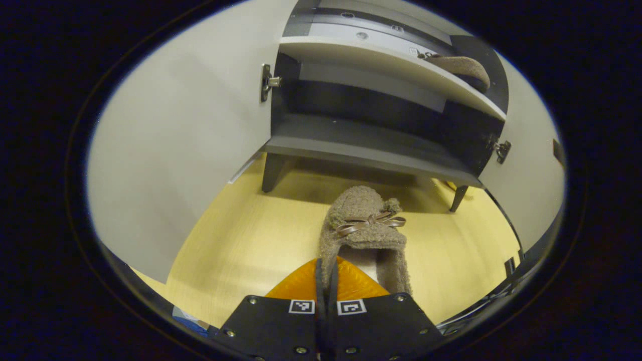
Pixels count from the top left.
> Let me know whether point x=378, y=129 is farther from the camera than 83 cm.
No.
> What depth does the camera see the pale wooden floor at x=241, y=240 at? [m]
Approximately 0.207 m.
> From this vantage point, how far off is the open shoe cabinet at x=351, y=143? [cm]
Approximately 24.5 cm.
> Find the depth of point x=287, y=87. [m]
Approximately 0.265 m.
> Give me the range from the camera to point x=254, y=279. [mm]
Approximately 162 mm.
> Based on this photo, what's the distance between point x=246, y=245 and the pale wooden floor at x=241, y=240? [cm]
Approximately 1.3 cm.
